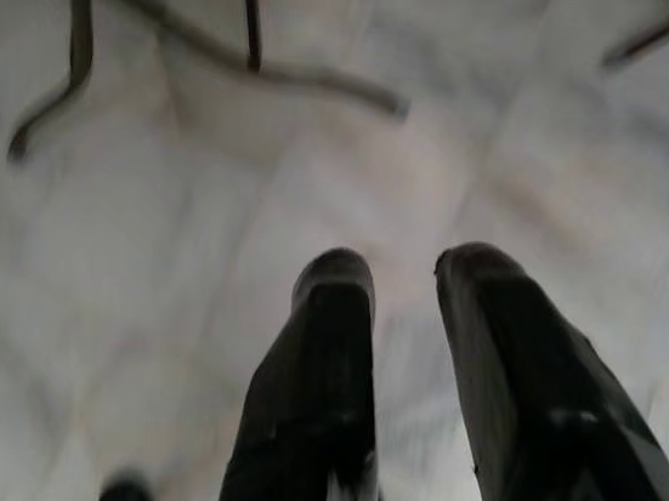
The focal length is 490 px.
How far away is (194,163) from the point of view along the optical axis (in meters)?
0.801

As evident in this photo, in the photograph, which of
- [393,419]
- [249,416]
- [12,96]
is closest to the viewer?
[249,416]

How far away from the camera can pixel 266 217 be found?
75.7cm

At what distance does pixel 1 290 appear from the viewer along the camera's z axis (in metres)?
0.785

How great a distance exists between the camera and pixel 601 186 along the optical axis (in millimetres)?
725

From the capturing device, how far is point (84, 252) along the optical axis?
0.784m

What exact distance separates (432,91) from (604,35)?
1.008ft

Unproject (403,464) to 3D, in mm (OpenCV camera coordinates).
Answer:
(90, 276, 633)

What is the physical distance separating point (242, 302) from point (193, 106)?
1.181 ft

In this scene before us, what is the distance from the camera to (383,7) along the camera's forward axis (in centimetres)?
83.1

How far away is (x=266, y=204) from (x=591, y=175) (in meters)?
0.505

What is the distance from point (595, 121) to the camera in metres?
0.763

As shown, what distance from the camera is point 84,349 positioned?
72.9cm

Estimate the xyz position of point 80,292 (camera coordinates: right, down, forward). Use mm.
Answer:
(-400, 67, 764)

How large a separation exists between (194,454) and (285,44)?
66.6 centimetres

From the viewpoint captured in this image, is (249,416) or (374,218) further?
(374,218)

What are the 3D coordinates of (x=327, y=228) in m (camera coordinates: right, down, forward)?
(-0.011, -0.034, 0.737)

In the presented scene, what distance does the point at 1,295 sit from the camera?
0.782m

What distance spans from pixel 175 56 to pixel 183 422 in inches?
24.11

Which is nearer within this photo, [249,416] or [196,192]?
[249,416]

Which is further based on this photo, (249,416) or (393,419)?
(393,419)

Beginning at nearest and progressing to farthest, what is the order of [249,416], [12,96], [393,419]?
1. [249,416]
2. [393,419]
3. [12,96]

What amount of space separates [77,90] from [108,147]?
0.497 feet
